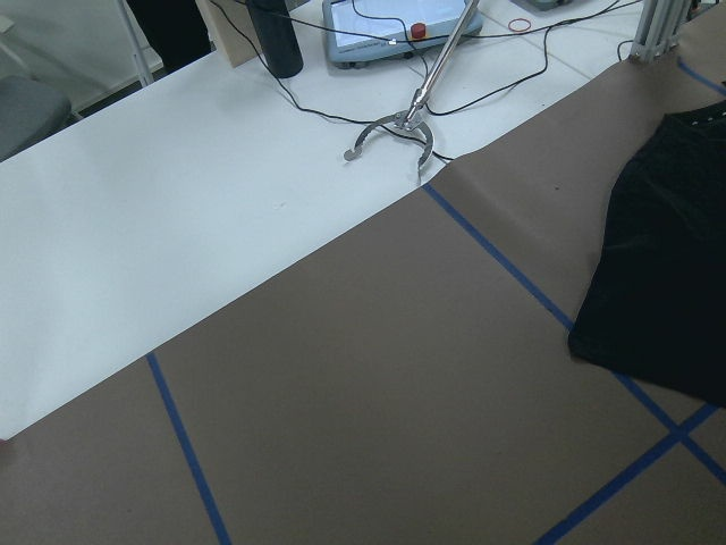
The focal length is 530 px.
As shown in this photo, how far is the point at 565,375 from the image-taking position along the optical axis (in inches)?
20.22

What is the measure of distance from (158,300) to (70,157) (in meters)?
0.405

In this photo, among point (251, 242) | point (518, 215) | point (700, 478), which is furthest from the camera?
point (251, 242)

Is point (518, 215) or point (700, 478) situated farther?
point (518, 215)

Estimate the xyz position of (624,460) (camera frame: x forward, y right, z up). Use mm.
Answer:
(464, 230, -163)

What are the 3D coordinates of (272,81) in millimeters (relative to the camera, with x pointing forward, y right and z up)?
(939, -161, 346)

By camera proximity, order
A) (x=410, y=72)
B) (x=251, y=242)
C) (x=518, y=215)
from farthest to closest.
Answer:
(x=410, y=72) → (x=251, y=242) → (x=518, y=215)

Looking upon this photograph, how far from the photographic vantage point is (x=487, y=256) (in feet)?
1.966

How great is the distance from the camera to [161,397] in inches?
21.55

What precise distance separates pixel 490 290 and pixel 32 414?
51.7 cm

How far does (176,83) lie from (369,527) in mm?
829

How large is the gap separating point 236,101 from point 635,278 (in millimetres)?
704

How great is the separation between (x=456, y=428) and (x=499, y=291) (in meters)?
0.160

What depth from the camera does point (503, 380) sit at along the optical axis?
517 mm

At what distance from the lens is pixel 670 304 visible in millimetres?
526

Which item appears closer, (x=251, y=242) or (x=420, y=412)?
(x=420, y=412)

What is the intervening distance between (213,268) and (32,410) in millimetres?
256

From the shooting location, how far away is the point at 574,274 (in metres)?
0.567

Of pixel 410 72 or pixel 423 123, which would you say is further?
pixel 410 72

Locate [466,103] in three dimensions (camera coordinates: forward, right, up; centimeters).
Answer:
(81.9, 16.0, 26.6)

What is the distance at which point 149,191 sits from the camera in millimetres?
848

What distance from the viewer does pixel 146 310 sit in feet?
2.174

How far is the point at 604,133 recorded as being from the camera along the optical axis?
2.240 feet
